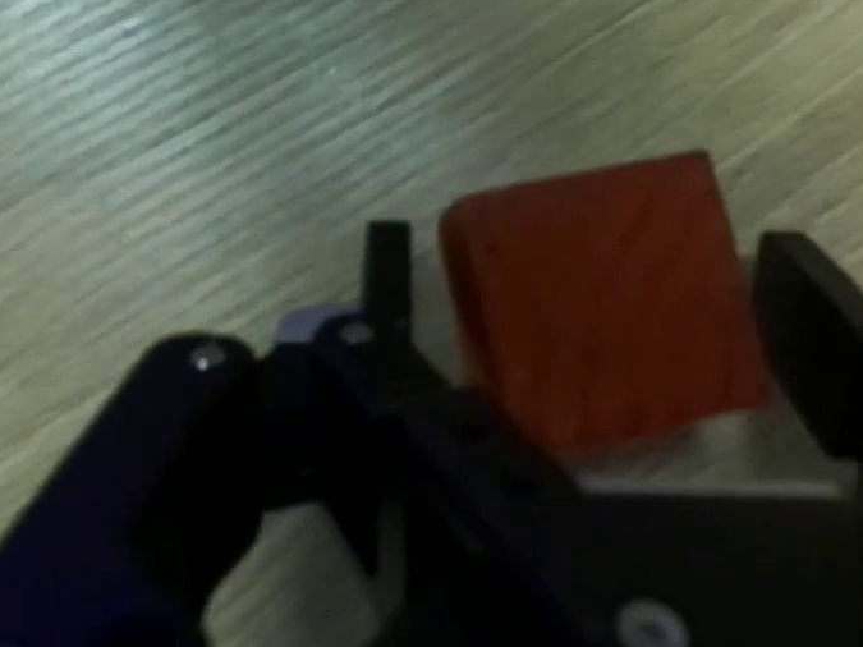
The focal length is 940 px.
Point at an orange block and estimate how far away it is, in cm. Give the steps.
Position in the image: (611, 350)
Endpoints: (462, 336), (744, 278)
Size in pixels = sqrt((744 - 462)^2 + (336 - 278)^2) = 288 px
Physical size: about 4.5 cm
Distance from the camera = focal length * physical size / size in pixels = 940 * 4.5 / 288 = 14.7 cm
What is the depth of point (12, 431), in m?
0.168
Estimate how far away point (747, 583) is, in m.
0.084
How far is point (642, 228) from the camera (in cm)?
14.5
